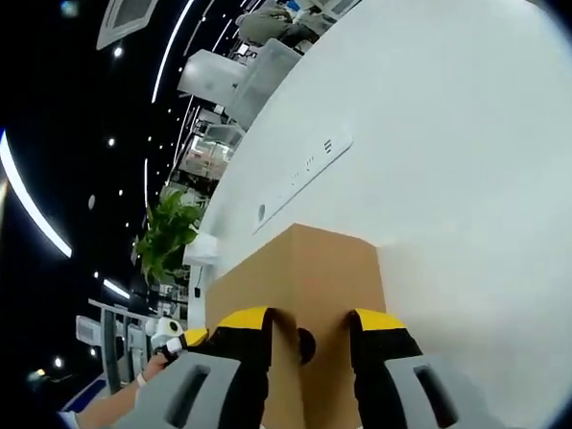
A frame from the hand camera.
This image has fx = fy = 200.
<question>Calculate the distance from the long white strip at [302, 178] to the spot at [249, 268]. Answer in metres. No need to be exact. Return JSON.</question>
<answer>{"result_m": 0.20}</answer>
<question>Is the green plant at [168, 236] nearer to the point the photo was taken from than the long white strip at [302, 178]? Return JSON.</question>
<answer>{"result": false}</answer>
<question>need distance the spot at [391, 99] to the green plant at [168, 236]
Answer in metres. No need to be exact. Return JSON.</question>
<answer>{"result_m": 0.74}</answer>
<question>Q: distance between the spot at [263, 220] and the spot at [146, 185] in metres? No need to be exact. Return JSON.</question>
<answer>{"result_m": 6.20}</answer>
